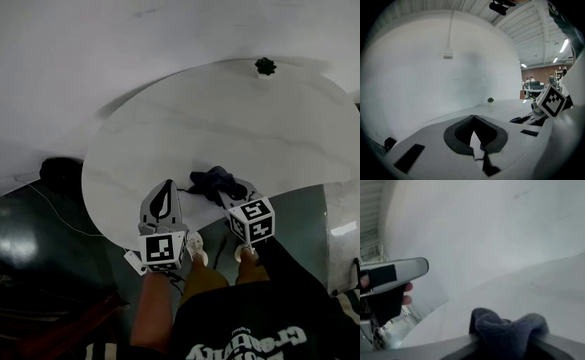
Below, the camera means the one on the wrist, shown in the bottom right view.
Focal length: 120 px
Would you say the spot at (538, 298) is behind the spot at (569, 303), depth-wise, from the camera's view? yes
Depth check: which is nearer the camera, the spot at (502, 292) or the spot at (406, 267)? spot at (406, 267)
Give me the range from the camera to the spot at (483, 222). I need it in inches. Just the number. 22.9
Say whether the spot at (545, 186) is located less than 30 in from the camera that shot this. yes
